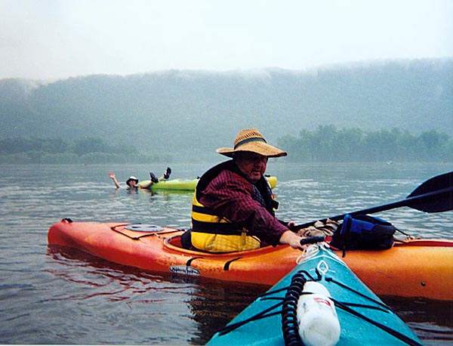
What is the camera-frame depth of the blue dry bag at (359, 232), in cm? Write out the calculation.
Opposite edges: (332, 236), (394, 237)
Real size across the view ≈ 36.9 cm
Apparent size = √((394 − 332)² + (237 − 236)²) = 62 px
Focal length ≈ 430 px
Depth = focal length × real size / apparent size = 430 × 36.9 / 62 = 255.9 cm
